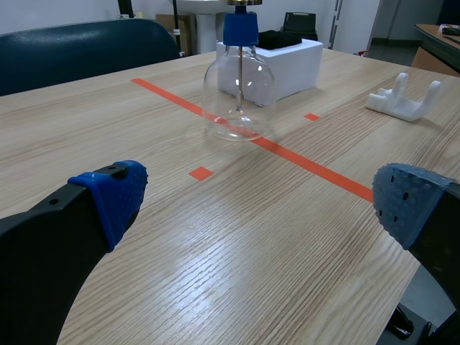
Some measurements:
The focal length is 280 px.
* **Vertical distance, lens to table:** 7.1 inches
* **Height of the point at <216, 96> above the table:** 2.2 inches
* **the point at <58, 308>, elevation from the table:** 4.3 inches
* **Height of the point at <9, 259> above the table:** 5.2 inches
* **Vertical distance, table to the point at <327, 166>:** 0.0 inches
